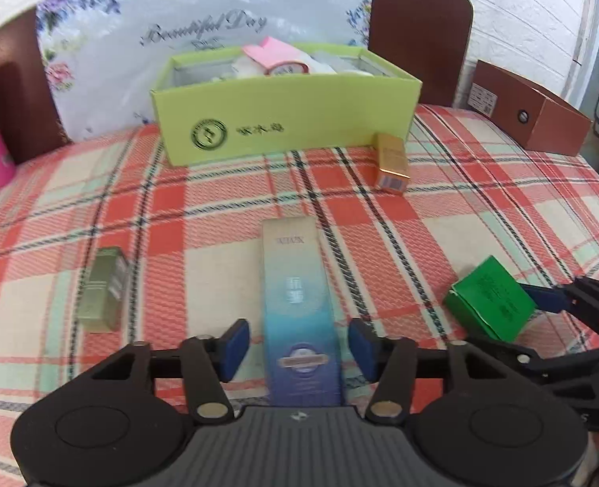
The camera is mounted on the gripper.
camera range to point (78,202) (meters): 0.25
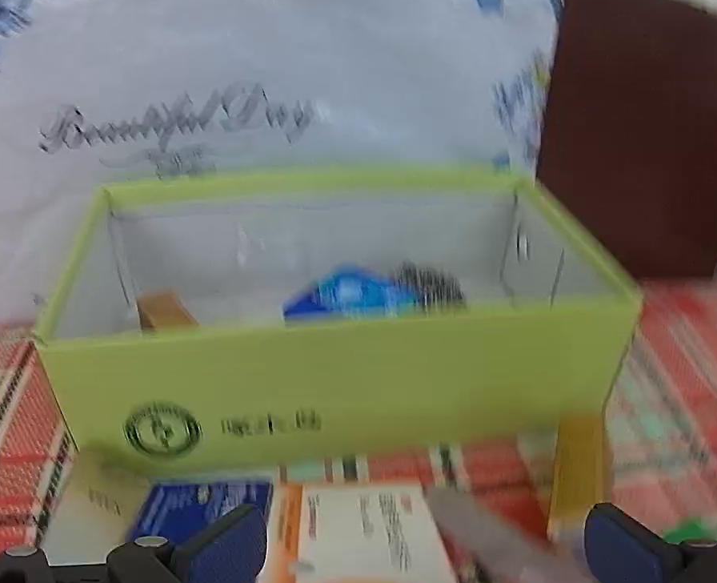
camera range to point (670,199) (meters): 0.43
